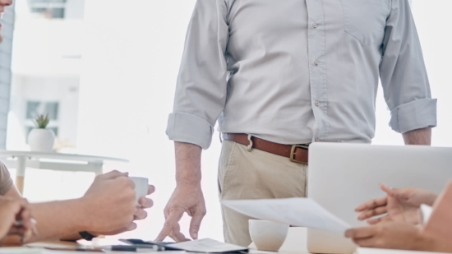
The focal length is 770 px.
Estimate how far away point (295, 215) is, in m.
1.239
